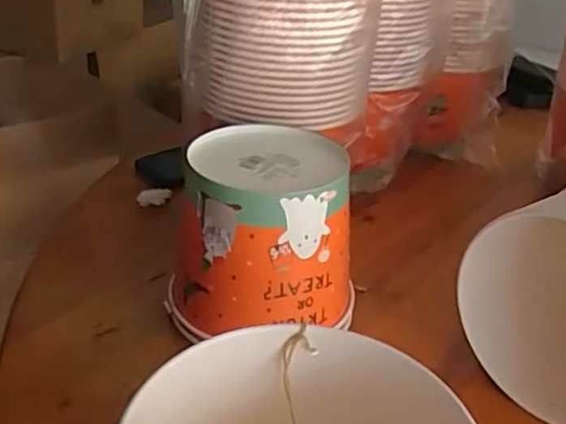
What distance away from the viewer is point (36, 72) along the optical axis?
143.0cm

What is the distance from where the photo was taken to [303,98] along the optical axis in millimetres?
604

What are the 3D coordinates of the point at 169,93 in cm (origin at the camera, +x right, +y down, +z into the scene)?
(-28.4, -29.6, 158.9)

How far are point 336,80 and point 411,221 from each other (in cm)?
21.4

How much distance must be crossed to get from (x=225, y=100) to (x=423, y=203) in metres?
0.29

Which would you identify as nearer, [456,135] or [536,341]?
[536,341]

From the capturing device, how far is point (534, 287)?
53.1 cm

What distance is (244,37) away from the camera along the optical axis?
0.57 meters

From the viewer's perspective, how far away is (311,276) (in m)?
0.49

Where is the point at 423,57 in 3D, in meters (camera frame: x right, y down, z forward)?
(0.163, -0.179, 0.738)

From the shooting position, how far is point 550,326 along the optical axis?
53.4 cm

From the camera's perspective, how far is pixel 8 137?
0.77 m

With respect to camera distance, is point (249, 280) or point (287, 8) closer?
point (249, 280)

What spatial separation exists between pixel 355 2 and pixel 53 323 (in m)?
0.38

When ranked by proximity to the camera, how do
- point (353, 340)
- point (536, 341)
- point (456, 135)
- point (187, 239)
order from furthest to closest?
point (456, 135) > point (187, 239) > point (536, 341) > point (353, 340)

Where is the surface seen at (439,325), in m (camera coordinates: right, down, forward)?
(0.142, 0.104, 0.579)

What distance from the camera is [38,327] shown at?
52.7cm

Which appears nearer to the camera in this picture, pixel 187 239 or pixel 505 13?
pixel 187 239

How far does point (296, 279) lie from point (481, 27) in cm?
46.1

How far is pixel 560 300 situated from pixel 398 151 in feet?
0.97

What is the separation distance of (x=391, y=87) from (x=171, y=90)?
3.131 feet

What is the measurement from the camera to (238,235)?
1.540 feet

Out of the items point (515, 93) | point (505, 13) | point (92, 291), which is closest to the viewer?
point (92, 291)
